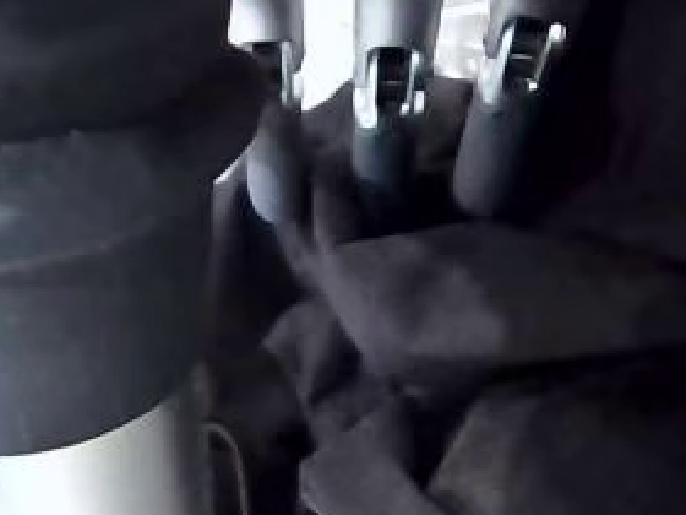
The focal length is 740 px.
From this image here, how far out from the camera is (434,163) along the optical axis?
5.48 inches

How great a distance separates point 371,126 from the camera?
4.90 inches

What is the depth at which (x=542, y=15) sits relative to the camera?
0.102 m

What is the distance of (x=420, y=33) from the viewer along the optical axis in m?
0.110

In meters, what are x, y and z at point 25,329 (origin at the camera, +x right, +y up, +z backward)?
(-0.024, -0.006, -0.056)

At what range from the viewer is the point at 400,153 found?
0.128m

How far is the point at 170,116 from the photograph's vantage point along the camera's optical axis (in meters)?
0.054

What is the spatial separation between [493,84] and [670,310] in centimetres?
4.1

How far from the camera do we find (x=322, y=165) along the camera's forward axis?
141 millimetres

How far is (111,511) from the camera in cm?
6.8

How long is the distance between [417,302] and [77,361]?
0.061 metres

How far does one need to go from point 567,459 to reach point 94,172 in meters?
0.073

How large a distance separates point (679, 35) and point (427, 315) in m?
0.058

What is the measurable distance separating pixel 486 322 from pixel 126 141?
0.220 ft

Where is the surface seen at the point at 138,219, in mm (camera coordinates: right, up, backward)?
(-16, 3, -55)

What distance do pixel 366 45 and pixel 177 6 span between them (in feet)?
0.222

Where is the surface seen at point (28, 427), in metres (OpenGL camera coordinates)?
(-0.026, -0.014, -0.060)

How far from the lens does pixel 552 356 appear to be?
0.103 m
